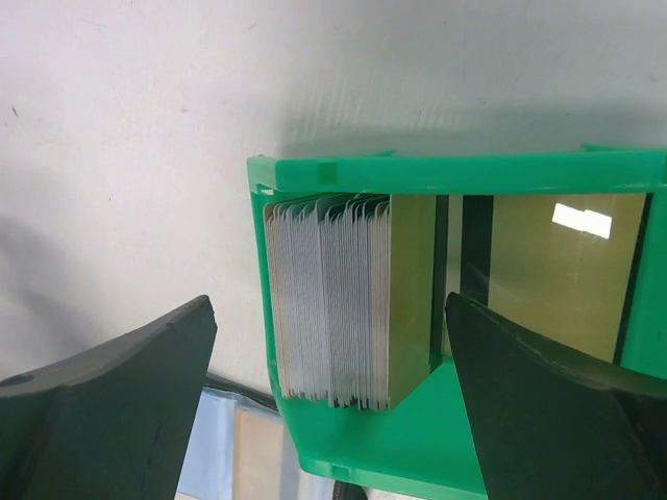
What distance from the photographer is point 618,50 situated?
15.1 cm

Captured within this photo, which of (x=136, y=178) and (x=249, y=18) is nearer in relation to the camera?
(x=249, y=18)

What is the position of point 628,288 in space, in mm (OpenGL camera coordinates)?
(125, -14, -170)

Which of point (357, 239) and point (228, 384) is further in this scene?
point (228, 384)

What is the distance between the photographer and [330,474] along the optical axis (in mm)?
156

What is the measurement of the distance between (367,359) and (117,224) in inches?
7.59

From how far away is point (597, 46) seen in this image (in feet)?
0.502

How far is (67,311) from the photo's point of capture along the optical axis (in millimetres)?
303

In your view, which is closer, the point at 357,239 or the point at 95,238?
the point at 357,239

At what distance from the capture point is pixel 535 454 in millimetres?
85

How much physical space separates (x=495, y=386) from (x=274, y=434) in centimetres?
18.9

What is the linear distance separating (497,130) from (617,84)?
4.5 centimetres

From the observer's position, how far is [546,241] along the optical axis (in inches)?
6.97

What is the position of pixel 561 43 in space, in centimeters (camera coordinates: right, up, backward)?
(8.8, 8.3, -15.7)

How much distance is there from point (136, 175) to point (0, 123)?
116mm

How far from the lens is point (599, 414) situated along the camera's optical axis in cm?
6.4

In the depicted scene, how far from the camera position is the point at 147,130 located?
0.233 meters
